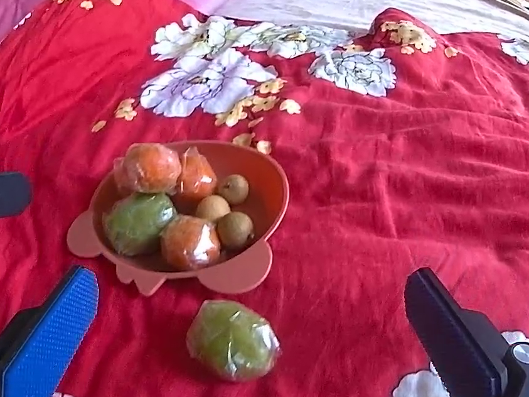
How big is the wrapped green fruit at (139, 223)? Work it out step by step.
True size ≈ 4.4 cm
Endpoints: (135, 193), (145, 255)
Size in the image = √((145 - 135)² + (255 - 193)²) = 63 px
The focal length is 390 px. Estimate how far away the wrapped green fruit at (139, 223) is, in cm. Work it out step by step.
Distance from the camera = focal length · true size / size in the image = 390 · 4.4 / 63 = 27.2 cm
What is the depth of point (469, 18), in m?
0.65
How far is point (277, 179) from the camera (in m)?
0.28
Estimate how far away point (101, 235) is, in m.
0.27
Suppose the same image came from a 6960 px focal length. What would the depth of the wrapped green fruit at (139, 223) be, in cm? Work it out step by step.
Distance from the camera = focal length · true size / size in the image = 6960 · 4.4 / 63 = 486.1 cm
